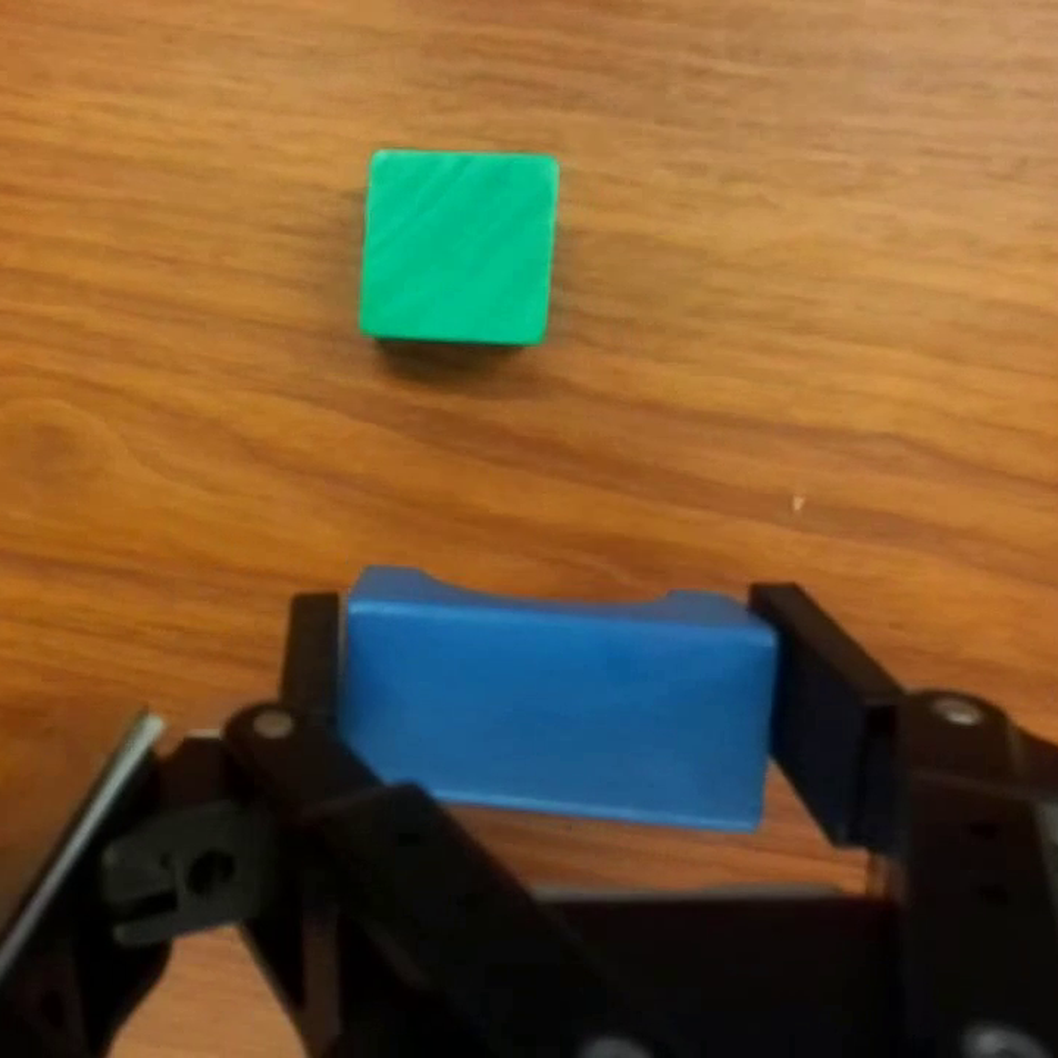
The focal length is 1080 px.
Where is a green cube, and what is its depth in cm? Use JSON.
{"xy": [460, 207], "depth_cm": 18.1}
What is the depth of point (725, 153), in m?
0.204
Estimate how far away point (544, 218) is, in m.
0.178
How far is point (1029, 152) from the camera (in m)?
0.199
